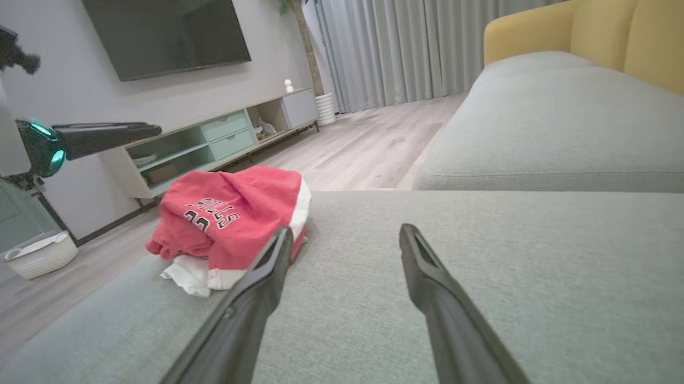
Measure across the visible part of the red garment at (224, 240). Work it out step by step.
Actual size ~ 13.0 cm
Edge pixels: (217, 288), (236, 173)
Size in the image = sqrt((236 - 217)**2 + (288 - 173)**2) = 117 px
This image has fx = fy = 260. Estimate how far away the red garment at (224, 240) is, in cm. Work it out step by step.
Depth = focal length * actual size / size in the image = 260 * 13.0 / 117 = 28.9 cm
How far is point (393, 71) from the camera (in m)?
3.38
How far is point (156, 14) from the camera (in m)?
1.86
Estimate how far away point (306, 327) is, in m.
0.21
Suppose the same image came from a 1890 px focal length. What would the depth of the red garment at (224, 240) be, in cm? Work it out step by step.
Depth = focal length * actual size / size in the image = 1890 * 13.0 / 117 = 210.0 cm
